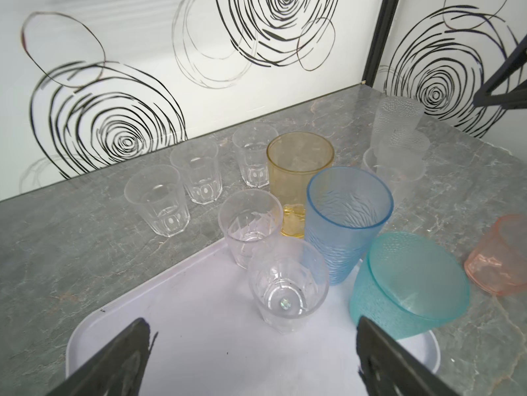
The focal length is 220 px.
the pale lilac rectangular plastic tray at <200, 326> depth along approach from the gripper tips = 0.129 metres
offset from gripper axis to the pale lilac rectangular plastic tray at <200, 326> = left 0.068 metres, down 0.177 metres
